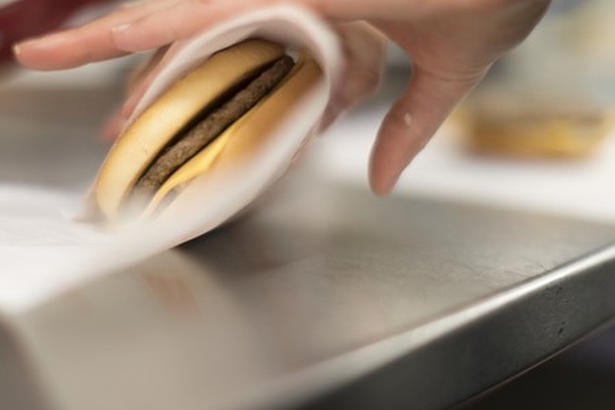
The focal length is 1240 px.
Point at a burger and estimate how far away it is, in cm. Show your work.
Location: (201, 128)
Endpoints: (95, 204), (304, 54)
Apparent span = sqrt((304 - 95)^2 + (204 - 54)^2) = 257 px
Real span ≈ 9.3 cm
Distance from the camera = focal length * real span / apparent span = 1240 * 9.3 / 257 = 44.9 cm
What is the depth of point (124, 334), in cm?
37.8
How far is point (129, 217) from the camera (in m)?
0.461
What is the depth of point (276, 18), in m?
0.438
